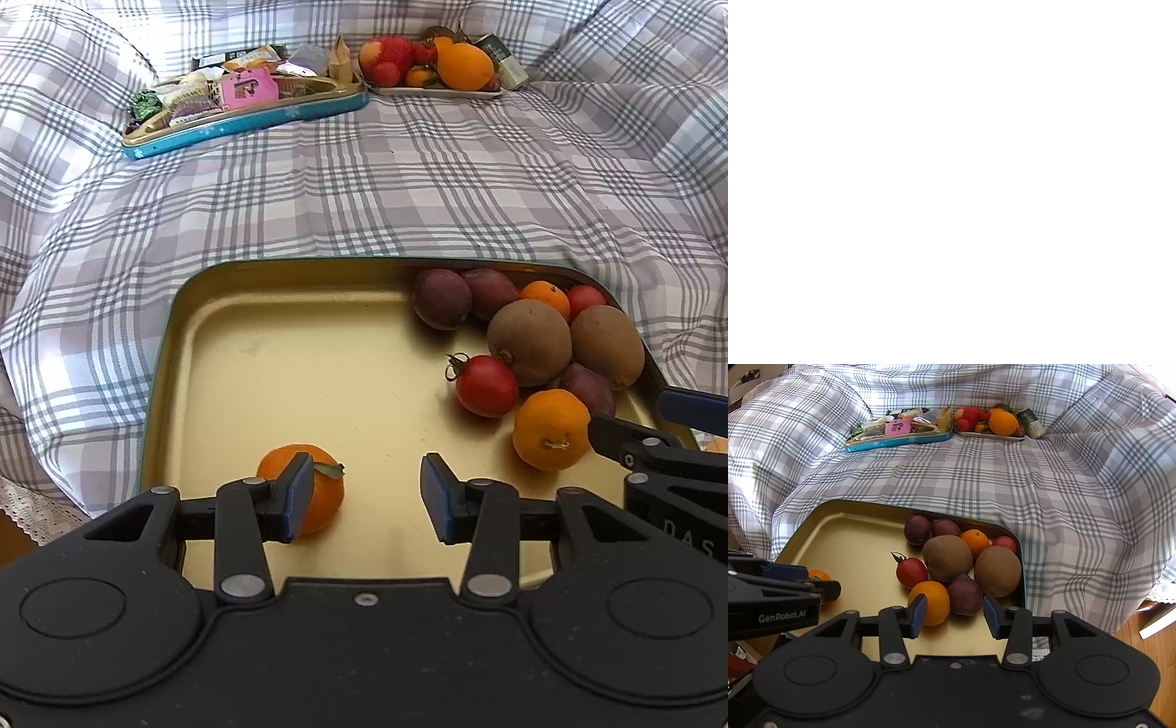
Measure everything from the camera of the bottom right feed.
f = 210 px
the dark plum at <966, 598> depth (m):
0.20
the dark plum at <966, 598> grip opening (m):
0.03
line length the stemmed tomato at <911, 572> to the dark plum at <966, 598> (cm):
7
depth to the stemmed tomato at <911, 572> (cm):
23
